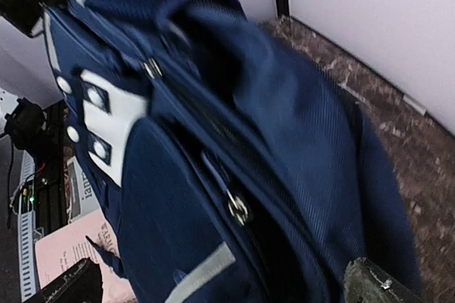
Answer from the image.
Q1. What is the forward (approach-axis) distance from the jaw tips to the bag at 146,36?
A1. 0.095 m

Q2. up or down, tool frame, gripper line to the bag at 146,36, how far
A2. 0.069 m up

Q3. The bag at 146,36 sideways from the fingers: how far?
A3. 0.042 m to the left

